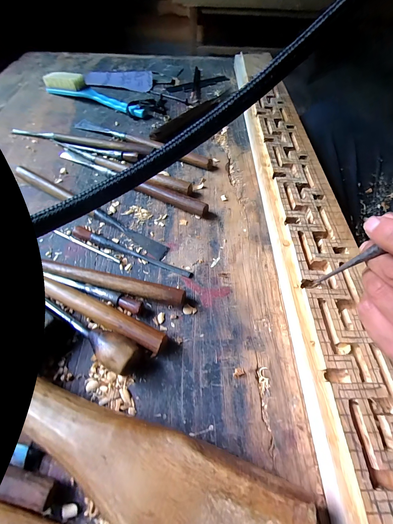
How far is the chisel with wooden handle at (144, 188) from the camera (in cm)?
33.3
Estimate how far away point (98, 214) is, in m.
0.29
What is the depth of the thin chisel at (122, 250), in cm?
27.3
